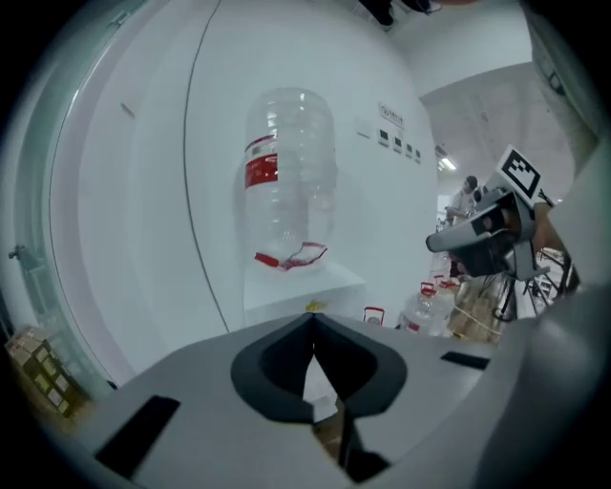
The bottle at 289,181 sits 0.281 m from the camera.
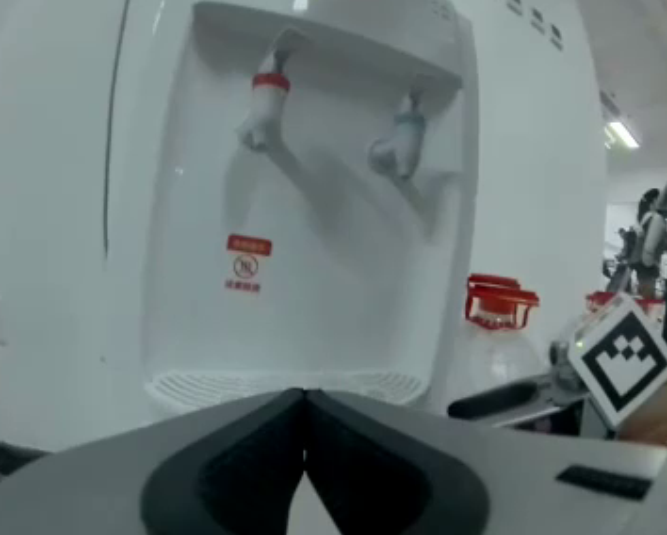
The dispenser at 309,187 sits 0.227 m from the camera.
